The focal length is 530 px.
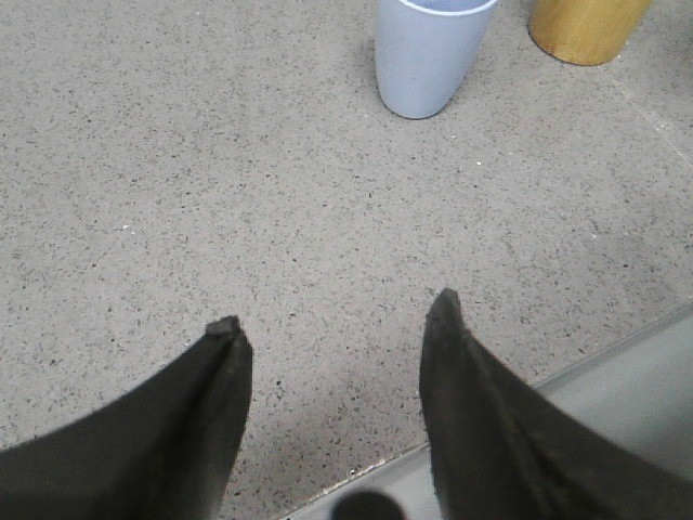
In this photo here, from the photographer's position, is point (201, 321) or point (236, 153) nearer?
point (201, 321)

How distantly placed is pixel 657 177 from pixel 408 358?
238 millimetres

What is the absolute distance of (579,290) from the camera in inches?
13.59

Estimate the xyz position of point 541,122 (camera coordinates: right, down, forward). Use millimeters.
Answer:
(151, -88, 415)

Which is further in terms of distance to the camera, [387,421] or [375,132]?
[375,132]

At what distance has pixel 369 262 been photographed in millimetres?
347

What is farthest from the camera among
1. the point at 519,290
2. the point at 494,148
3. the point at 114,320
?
the point at 494,148

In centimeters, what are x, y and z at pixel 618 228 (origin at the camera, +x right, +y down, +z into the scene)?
(18.8, -0.5, 37.1)

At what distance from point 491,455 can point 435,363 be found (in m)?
0.033

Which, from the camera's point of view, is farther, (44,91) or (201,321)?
(44,91)

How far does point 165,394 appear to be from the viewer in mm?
81

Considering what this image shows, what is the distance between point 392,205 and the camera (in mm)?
370

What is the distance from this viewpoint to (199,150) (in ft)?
1.260

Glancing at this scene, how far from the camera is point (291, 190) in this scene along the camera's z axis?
371 mm

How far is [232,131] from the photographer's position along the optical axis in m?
0.394

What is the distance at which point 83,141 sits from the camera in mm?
382

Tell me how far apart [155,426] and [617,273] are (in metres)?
0.347

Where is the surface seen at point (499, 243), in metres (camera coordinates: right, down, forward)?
(0.103, 0.005, 0.360)

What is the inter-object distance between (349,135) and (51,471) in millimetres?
354

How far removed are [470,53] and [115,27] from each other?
29.1 centimetres

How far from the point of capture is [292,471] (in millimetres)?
283

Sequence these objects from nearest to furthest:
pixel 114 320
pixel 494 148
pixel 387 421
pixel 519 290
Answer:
pixel 387 421
pixel 114 320
pixel 519 290
pixel 494 148

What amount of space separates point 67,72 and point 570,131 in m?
0.391
